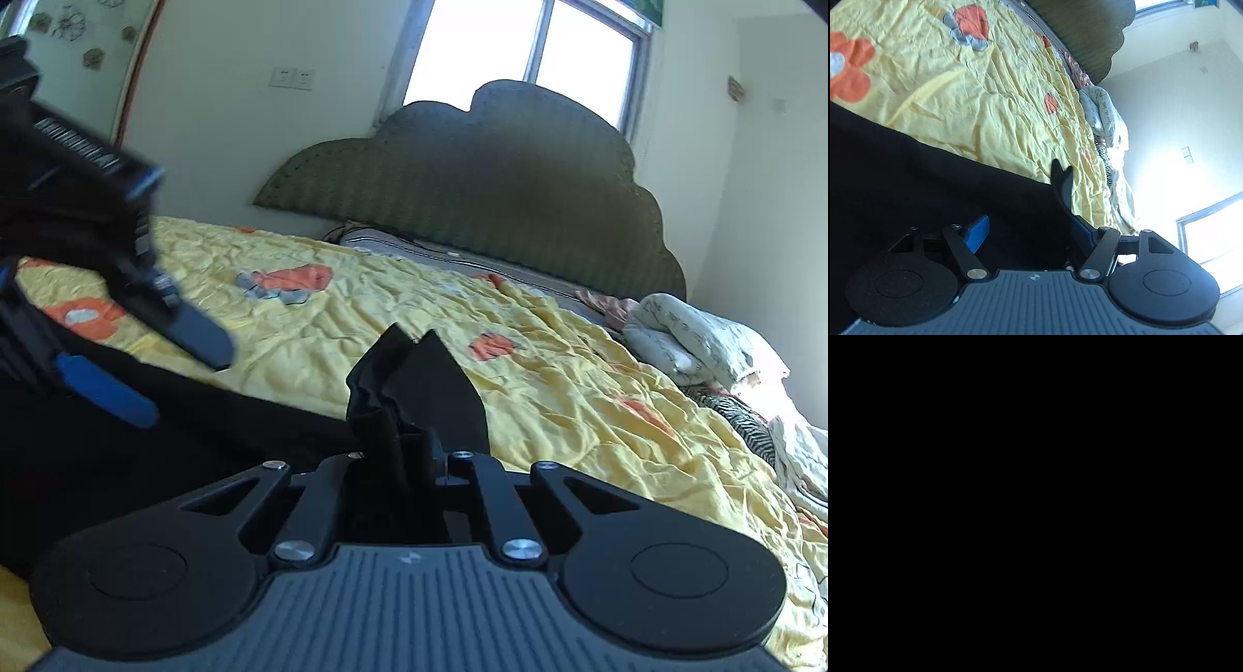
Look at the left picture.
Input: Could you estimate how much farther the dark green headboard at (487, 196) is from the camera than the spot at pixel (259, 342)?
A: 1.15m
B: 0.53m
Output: A
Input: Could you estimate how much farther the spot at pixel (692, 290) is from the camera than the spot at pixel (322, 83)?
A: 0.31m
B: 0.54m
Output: B
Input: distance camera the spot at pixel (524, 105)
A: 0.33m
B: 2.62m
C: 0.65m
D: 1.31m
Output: D
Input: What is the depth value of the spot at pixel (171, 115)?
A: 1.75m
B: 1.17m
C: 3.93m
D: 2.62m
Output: B
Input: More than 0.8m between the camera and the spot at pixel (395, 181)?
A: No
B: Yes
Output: B
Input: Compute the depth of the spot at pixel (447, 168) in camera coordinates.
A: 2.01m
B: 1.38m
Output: B
